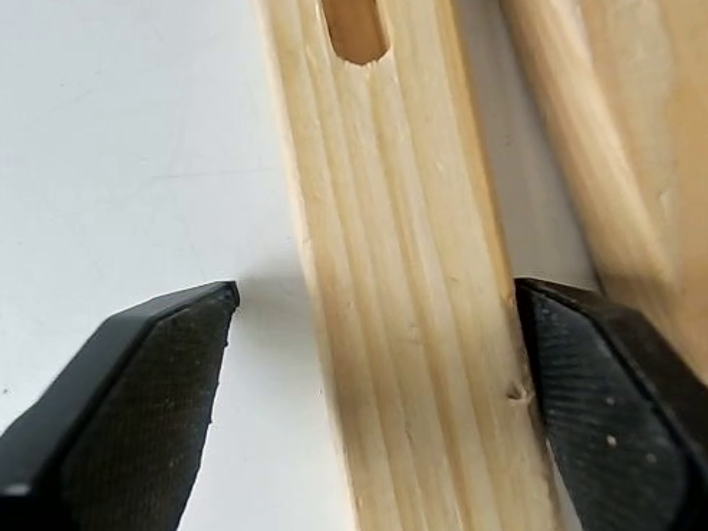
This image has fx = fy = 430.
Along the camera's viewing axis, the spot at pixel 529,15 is 0.095 m out.
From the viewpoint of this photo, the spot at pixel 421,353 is 0.084 m away.
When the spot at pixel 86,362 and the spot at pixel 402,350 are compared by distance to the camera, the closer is the spot at pixel 86,362.
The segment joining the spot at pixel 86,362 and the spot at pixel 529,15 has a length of 0.107 m.
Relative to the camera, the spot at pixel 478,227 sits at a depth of 0.086 m.
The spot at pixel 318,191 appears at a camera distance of 0.086 m.
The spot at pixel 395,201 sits 0.086 m from the camera.
